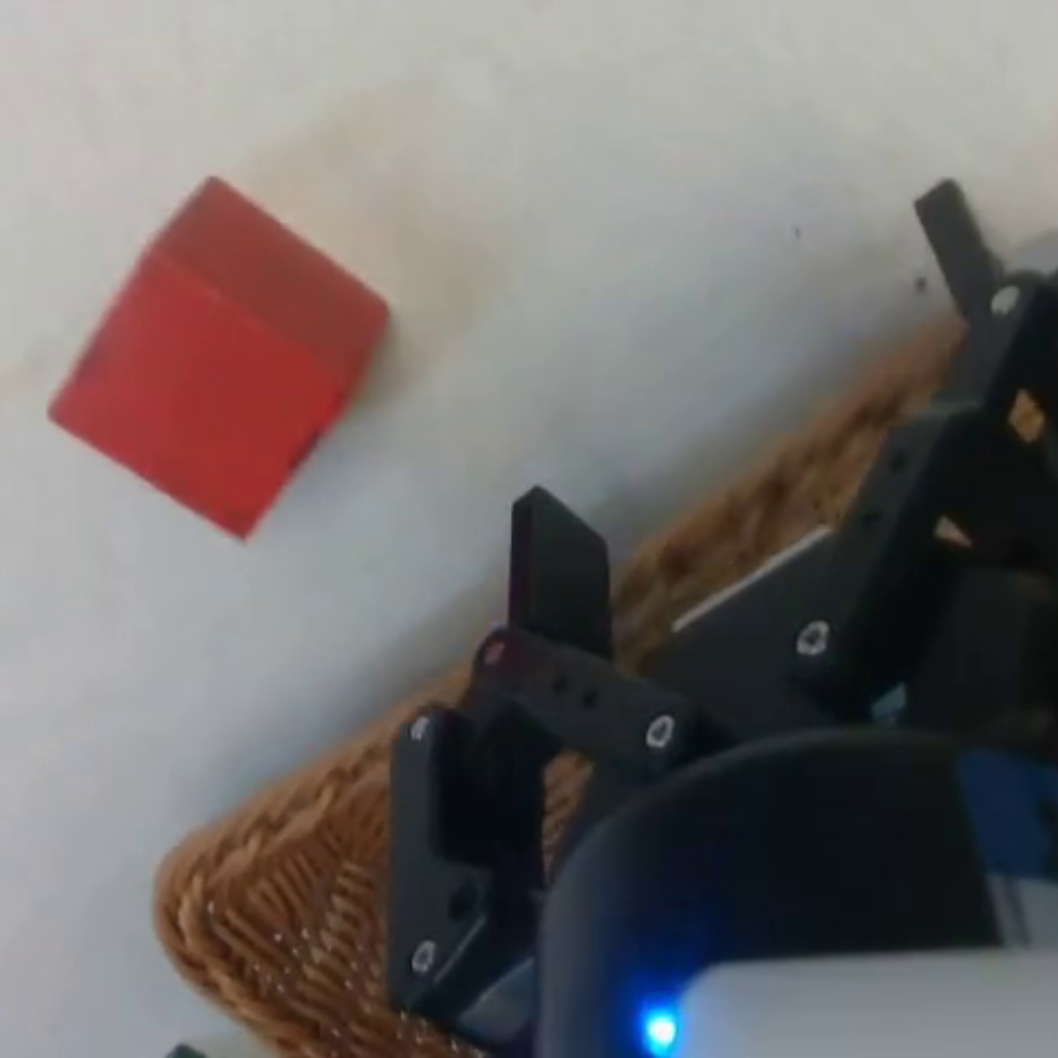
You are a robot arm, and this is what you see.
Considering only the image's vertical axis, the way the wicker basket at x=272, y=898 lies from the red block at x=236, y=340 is down.
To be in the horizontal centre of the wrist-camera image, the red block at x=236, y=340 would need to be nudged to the right.
